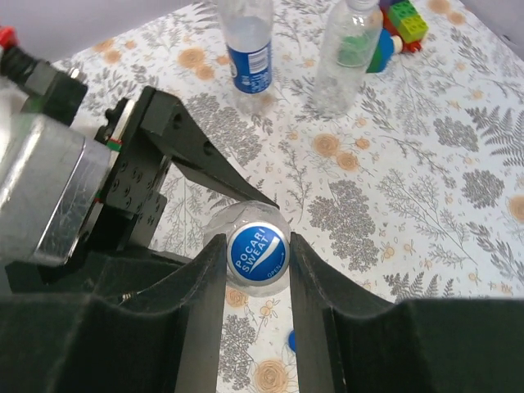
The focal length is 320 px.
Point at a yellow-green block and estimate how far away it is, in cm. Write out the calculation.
Location: (413, 28)
Opposite edges: (408, 18), (419, 40)
Span in the image = sqrt((419 - 408)**2 + (40 - 18)**2) = 25 px
Real span ~ 3.8 cm
Depth = focal length * real span / span in the image = 320 * 3.8 / 25 = 48.6 cm
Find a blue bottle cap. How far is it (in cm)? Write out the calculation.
Location: (259, 246)
Opposite edges: (258, 222), (258, 286)
Span in the image = 286 - 222 = 64 px
Real span ~ 2.9 cm
Depth = focal length * real span / span in the image = 320 * 2.9 / 64 = 14.5 cm
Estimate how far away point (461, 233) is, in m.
0.436
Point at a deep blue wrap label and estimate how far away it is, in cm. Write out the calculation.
Location: (250, 67)
Opposite edges: (230, 70), (271, 66)
Span in the image = sqrt((271 - 230)**2 + (70 - 66)**2) = 41 px
Real span ~ 5.3 cm
Depth = focal length * real span / span in the image = 320 * 5.3 / 41 = 41.4 cm
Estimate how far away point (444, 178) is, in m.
0.463
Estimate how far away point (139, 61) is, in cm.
55.5
